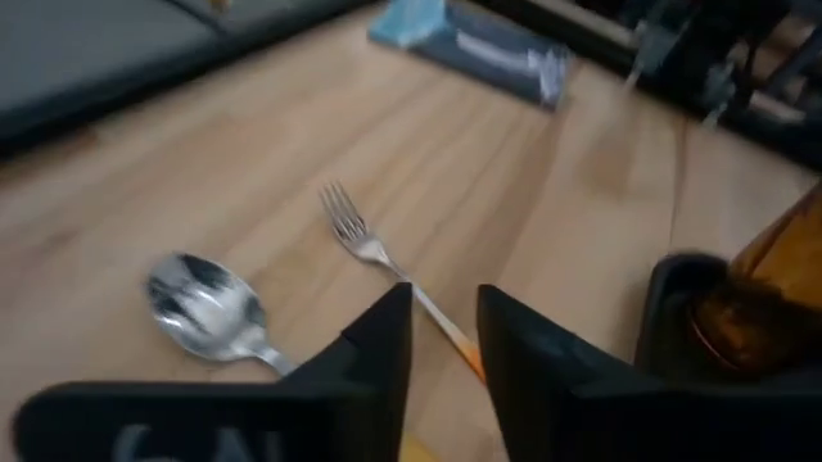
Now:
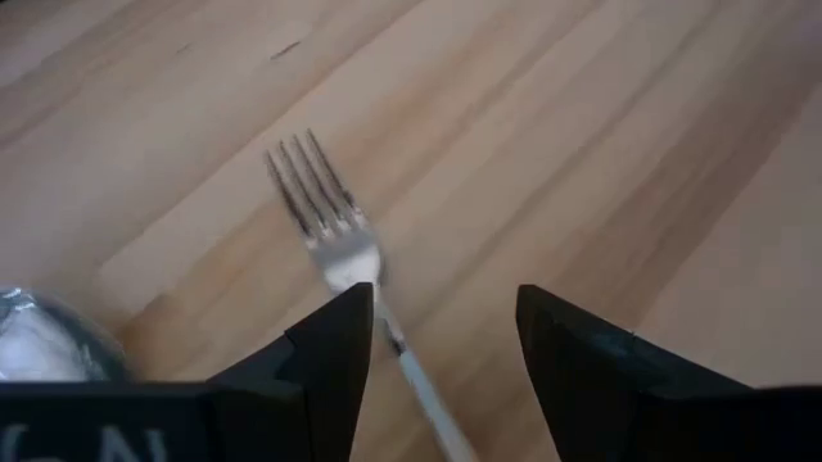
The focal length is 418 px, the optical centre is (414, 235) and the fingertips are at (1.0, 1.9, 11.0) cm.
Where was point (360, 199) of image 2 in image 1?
[366, 218]
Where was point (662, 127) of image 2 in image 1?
[492, 193]
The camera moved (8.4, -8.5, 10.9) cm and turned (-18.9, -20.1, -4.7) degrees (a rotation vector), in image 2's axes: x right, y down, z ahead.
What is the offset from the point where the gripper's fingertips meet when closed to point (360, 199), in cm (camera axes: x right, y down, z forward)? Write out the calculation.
In image 1: (366, 218)
Lens distortion: small
Corrected for the turn = (366, 218) rotated by (18.9, 20.1, 4.7) degrees = (526, 71)
Shift in x = 526 - 360 = 166 px
Pixels from centre = 526 - 414 = 112 px
Depth = (focal length × move right - pixels from centre × move ahead) / shift = (418 × 8.4 - 112 × 10.9) / 166 = (3511.2 - 1220.8) / 166 = 2290.4 / 166 = 13.8 cm
Right of the camera = (x - centre x) × depth / focal length = (360 - 414) × 13.8 / 418 = -1.8 cm
Down from the camera = (y - centre y) × depth / focal length = (199 - 235) × 13.8 / 418 = -1.2 cm
Offset = (right, down, depth) - fingertips = (-1.8, -1.2, 13.8) - (1.0, 1.9, 11.0) = (-2.8, -3.1, 2.8) cm
Between the fingers? no
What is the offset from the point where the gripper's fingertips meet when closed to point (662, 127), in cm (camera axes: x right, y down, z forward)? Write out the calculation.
In image 1: (492, 193)
Lens distortion: small
Corrected for the turn = (492, 193) rotated by (18.9, 20.1, 4.7) degrees = (692, 39)
Shift in y = 39 - 127 = -88 px
Pixels from centre = 39 - 235 = -196 px
Depth = (focal length × move down - pixels from centre × move ahead) / shift = (418 × (-8.5) - (-196) × 10.9) / (-88) = (-3553 - (-2136.4)) / (-88) = -1416.6 / (-88) = 16.1 cm
Right of the camera = (x - centre x) × depth / focal length = (662 - 414) × 16.1 / 418 = 9.6 cm
Down from the camera = (y - centre y) × depth / focal length = (127 - 235) × 16.1 / 418 = -4.2 cm
Offset = (right, down, depth) - fingertips = (9.6, -4.2, 16.1) - (1.0, 1.9, 11.0) = (8.6, -6.1, 5.1) cm
Between the fingers? no
